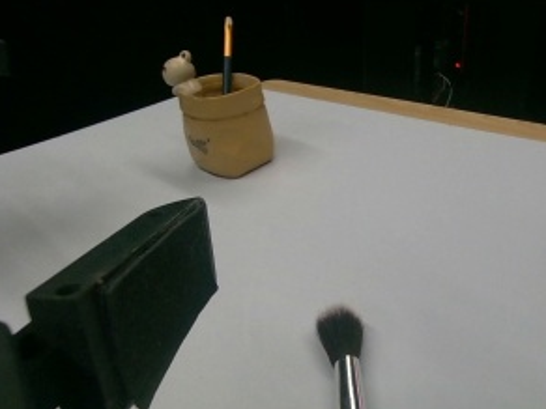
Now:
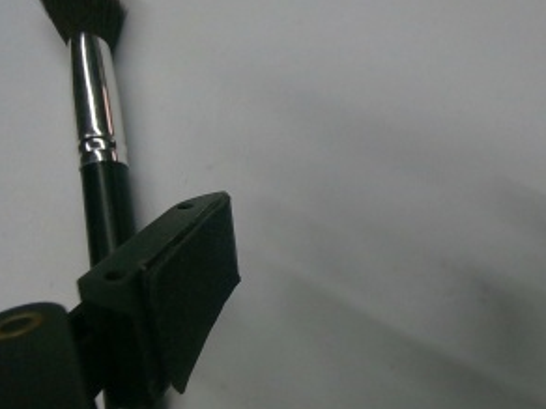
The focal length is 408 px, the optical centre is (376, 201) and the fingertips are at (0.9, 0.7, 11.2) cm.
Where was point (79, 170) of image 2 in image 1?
out of view
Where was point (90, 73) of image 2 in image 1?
[352, 390]
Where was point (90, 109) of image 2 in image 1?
out of view
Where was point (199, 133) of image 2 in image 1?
out of view
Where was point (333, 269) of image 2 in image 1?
out of view
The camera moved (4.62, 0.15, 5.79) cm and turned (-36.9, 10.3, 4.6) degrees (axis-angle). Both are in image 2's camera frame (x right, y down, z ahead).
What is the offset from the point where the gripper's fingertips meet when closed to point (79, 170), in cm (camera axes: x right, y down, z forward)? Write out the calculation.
Match in image 1: out of view, so can't triangulate
Estimated depth ≈ 11.7 cm
Right of the camera = (x − centre x) × depth / focal length = (79 − 376) × 11.7 / 408 = -8.5 cm
Down from the camera = (y − centre y) × depth / focal length = (170 − 201) × 11.7 / 408 = -0.9 cm
From the fingertips = (right, down, depth) − fingertips = (-8.5, -0.9, 11.7) − (0.9, 0.7, 11.2) = (-9.4, -1.6, 0.5) cm
Between the fingers? no
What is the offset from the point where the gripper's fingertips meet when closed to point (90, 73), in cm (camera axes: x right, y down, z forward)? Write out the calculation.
Match in image 1: (352, 390)
Lens distortion: small
Corrected for the turn = (352, 390) rotated by (36.9, -10.3, -4.6) degrees = (283, 119)
Shift in x = 283 − 90 = 193 px
Pixels from centre = 283 − 376 = -93 px
Depth = (focal length × move right − pixels from centre × move ahead) / shift = (408 × 4.62 − (-93) × 5.79) / 193 = (1884.96 − (-538.47)) / 193 = 2423.43 / 193 = 12.6 cm
Right of the camera ≈ -9.0 cm
Down from the camera ≈ -4.0 cm
From the fingertips = (right, down, depth) − fingertips = (-9.0, -4.0, 12.6) − (0.9, 0.7, 11.2) = (-9.9, -4.7, 1.4) cm
Between the fingers? no
